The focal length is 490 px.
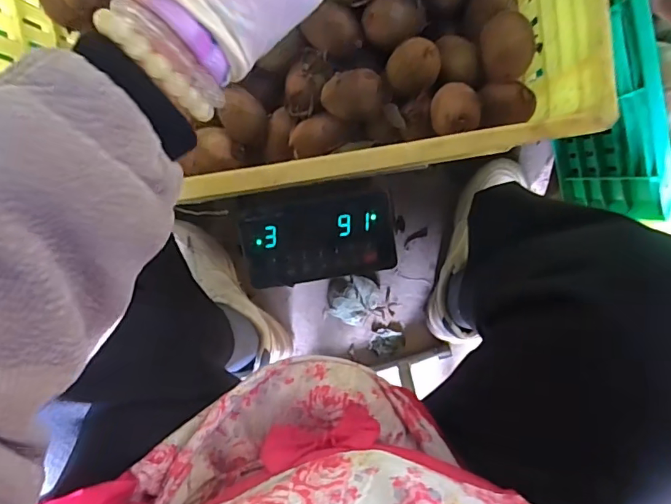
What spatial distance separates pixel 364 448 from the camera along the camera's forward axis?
0.927 ft

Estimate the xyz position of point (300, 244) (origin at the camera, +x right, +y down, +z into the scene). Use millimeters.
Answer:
(-42, -10, 621)

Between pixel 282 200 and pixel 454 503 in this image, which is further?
pixel 282 200

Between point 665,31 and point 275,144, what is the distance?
20.10 inches

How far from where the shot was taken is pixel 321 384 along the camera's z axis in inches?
13.96

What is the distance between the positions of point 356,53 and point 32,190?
1.162 ft

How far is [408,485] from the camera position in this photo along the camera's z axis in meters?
0.24

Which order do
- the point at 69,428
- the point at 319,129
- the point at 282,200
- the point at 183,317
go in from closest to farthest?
the point at 69,428
the point at 183,317
the point at 319,129
the point at 282,200

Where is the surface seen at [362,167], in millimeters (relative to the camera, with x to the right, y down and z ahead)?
(20, -59, 342)

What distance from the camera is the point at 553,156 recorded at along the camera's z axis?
674 millimetres

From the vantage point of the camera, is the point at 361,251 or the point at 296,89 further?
the point at 361,251

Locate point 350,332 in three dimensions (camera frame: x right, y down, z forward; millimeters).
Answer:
(25, 121, 736)

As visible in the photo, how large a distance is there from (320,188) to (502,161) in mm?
257

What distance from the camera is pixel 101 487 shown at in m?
0.31

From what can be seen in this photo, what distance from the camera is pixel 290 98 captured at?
1.612 feet

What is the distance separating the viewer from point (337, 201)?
612mm

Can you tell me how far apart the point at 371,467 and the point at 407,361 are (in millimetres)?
482

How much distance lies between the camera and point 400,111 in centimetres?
44.4

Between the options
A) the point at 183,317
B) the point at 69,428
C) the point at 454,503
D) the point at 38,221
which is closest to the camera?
the point at 38,221

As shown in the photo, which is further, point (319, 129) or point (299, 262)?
point (299, 262)

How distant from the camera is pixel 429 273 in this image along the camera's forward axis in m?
0.71

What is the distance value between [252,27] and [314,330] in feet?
1.86

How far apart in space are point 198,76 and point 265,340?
477 mm
